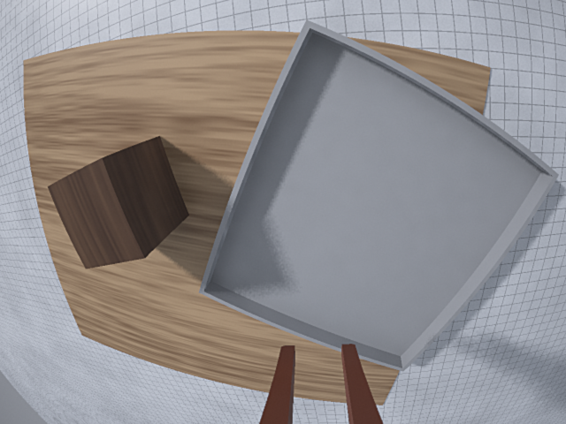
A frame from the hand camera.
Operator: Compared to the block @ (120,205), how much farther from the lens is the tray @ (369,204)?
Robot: 0.029 m.
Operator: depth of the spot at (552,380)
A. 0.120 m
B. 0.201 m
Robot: B
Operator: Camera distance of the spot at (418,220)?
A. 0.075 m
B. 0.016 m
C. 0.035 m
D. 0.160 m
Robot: D
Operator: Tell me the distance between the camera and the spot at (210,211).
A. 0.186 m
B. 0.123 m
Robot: A
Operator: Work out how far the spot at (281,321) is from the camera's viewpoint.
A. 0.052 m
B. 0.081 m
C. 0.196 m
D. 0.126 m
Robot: C
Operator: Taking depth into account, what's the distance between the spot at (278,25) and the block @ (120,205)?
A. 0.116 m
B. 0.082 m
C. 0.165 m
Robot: A
